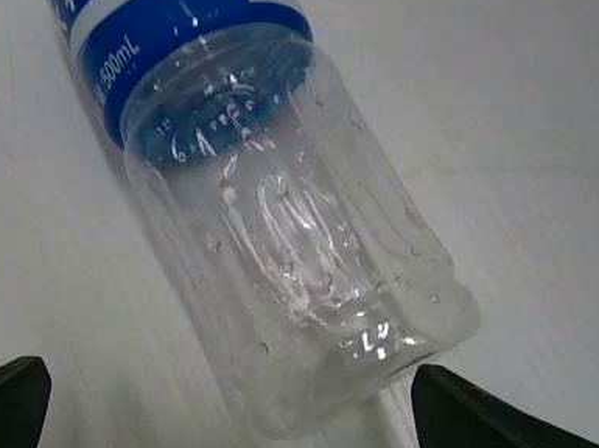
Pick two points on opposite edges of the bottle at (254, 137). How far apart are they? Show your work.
True size ≈ 8.0 cm
Edge pixels: (136, 197), (347, 91)
Size in the image = sqrt((347 - 136)^2 + (197 - 91)^2) = 236 px
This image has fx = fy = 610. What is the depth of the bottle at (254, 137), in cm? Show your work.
Distance from the camera = focal length * true size / size in the image = 610 * 8.0 / 236 = 20.7 cm
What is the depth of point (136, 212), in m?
0.203
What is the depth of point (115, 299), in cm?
19.9
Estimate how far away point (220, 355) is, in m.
0.195
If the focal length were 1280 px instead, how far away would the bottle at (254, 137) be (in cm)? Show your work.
Distance from the camera = focal length * true size / size in the image = 1280 * 8.0 / 236 = 43.4 cm
